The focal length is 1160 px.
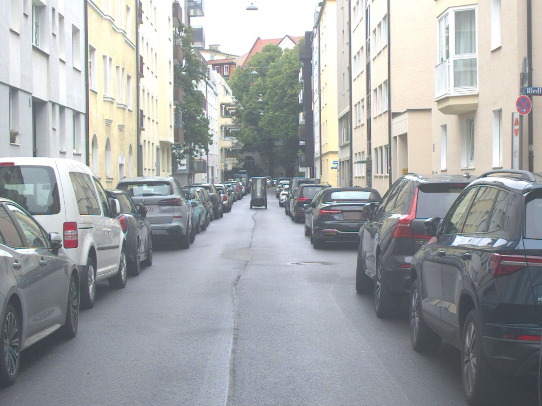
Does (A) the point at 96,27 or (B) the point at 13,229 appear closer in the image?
(B) the point at 13,229

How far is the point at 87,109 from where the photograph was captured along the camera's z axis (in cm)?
3875

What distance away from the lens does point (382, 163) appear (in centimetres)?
5605

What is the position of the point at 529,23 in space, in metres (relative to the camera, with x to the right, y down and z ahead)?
(5.55, -3.83, 24.90)

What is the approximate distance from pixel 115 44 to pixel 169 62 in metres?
25.1

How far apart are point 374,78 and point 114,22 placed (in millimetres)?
18057

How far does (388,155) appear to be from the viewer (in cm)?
5302

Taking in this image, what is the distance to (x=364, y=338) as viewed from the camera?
11464mm

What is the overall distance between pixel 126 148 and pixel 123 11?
227 inches

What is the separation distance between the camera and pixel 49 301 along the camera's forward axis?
9708mm

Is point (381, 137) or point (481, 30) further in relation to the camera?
point (381, 137)

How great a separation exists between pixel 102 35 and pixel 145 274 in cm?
2537

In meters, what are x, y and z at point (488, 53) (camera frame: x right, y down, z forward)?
(5.50, -3.75, 29.31)

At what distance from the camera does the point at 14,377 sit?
8523mm

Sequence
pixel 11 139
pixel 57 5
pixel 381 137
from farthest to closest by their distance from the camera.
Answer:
pixel 381 137, pixel 57 5, pixel 11 139

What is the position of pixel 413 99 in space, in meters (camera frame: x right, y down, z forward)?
(5.82, -4.18, 47.35)

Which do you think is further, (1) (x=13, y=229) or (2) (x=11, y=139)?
(2) (x=11, y=139)

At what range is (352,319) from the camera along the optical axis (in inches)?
511

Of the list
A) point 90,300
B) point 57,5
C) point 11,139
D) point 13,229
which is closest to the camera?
point 13,229

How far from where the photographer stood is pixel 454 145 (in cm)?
3527

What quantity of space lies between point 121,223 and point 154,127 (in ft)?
145

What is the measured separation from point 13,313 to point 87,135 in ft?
103

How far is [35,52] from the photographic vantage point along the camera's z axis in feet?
97.3
